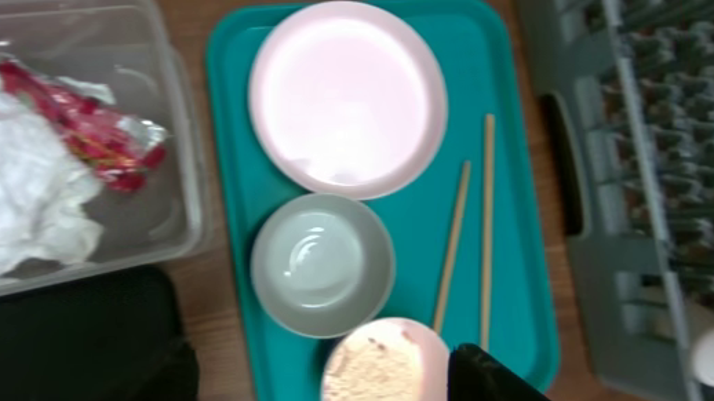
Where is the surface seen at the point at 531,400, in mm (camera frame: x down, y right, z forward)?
(30, 26, 69)

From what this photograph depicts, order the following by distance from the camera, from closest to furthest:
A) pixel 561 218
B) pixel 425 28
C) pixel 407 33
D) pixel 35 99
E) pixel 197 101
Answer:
1. pixel 35 99
2. pixel 197 101
3. pixel 407 33
4. pixel 425 28
5. pixel 561 218

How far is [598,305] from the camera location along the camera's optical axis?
47.1 centimetres

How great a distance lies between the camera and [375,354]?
0.417 meters

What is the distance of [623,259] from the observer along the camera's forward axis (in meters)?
0.435

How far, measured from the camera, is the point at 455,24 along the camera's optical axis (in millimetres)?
473

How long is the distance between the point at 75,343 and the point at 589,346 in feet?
1.656

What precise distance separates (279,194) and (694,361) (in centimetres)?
38.9

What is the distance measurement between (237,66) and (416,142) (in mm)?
186

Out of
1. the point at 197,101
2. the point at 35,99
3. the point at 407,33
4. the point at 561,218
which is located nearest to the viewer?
the point at 35,99

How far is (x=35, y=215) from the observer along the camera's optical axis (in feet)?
1.089

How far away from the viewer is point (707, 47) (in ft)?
1.719

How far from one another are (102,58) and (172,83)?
0.393 ft

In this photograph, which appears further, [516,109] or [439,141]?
[516,109]

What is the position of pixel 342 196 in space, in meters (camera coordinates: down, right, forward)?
(-0.003, -0.013, 0.382)

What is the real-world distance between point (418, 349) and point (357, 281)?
8.7 centimetres

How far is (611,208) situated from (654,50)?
0.198 meters

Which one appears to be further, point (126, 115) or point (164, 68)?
point (126, 115)

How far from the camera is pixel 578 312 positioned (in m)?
0.496

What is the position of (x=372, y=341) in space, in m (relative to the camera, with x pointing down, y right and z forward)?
(0.131, 0.014, 0.419)

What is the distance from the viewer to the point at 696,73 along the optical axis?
52.6cm

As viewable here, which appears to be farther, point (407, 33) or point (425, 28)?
point (425, 28)

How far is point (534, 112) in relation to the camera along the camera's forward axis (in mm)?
496
